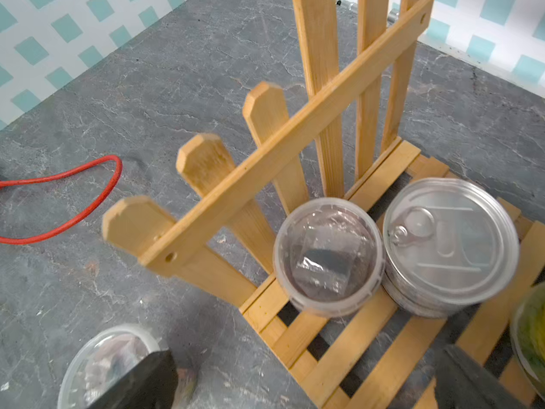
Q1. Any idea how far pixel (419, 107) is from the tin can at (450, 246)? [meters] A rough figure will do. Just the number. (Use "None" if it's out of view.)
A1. 0.20

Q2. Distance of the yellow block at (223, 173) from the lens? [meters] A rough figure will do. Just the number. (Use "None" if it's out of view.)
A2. None

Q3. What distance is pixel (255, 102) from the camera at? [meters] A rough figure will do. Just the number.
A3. 0.13

